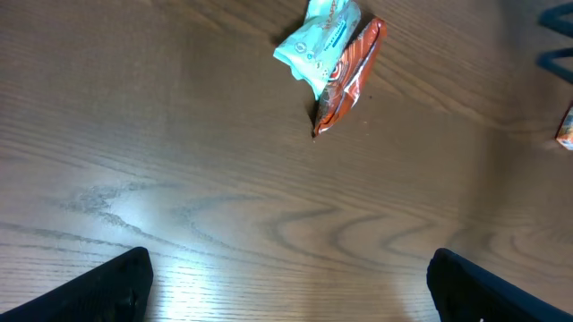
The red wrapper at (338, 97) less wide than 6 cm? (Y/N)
Y.
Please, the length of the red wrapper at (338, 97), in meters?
0.152
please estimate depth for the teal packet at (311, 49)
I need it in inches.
13.2
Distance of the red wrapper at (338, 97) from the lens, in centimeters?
36.4
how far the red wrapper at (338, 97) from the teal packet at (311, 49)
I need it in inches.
2.7
